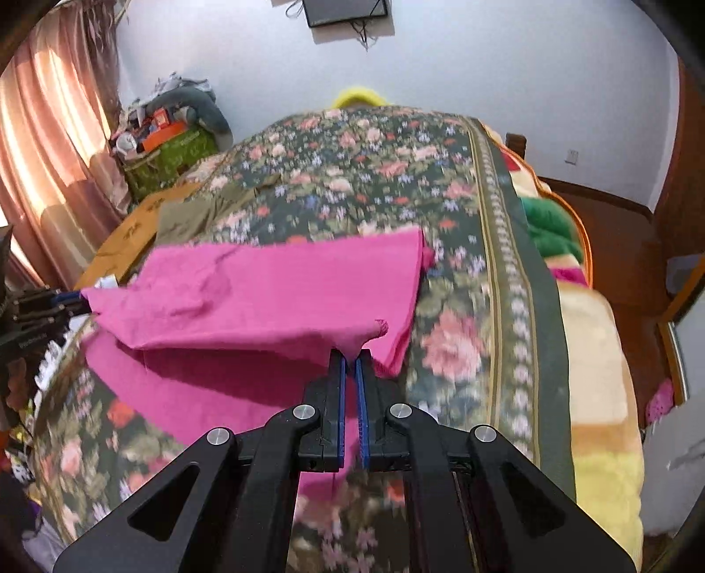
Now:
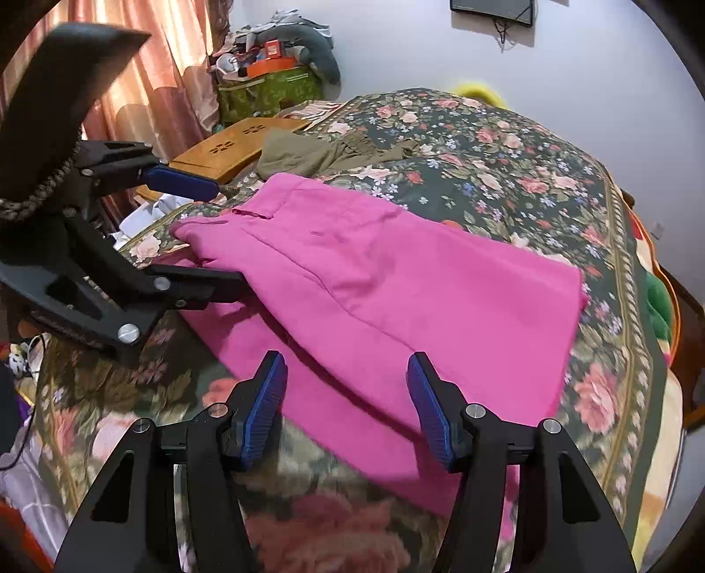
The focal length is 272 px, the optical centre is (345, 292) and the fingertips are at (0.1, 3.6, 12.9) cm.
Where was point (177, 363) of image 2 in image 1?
[96, 401]
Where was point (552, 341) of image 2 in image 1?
[385, 310]
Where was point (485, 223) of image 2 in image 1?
[328, 225]
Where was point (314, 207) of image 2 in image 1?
[175, 269]
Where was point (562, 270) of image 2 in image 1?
[400, 239]
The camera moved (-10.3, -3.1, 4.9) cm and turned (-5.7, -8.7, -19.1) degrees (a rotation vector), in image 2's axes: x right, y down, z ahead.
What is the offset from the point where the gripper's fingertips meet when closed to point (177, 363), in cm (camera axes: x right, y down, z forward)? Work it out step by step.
Same point in image 1: (96, 401)
Lens distortion: noticeable, but triangulation still works here
Corrected for the turn = (96, 401) rotated by (5.7, 8.7, 19.1) degrees = (152, 292)
Disparity in y = 292 − 363 = -71 px
Pixels from centre = 292 − 292 = 0 px
Depth = (focal length × move down − pixels from centre × move ahead) / disparity = (272 × (-3.1) − 0 × 4.9) / (-71) = (-843.2 − 0) / (-71) = -843.2 / (-71) = 11.9 cm
Right of the camera ≈ -8.7 cm
Down from the camera ≈ 3.7 cm
From the fingertips = (right, down, depth) − fingertips = (-8.7, 3.7, 11.9) − (0.1, 3.6, 12.9) = (-8.8, 0.1, -1.0) cm
Between the fingers? no
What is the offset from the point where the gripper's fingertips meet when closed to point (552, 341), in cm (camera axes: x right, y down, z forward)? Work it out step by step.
Same point in image 1: (385, 310)
Lens distortion: too large to triangulate
Depth ≈ 16.0 cm
Right of the camera ≈ 15.8 cm
Down from the camera ≈ 3.7 cm
From the fingertips = (right, down, depth) − fingertips = (15.8, 3.7, 16.0) − (0.1, 3.6, 12.9) = (15.7, 0.1, 3.1) cm
Between the fingers? no
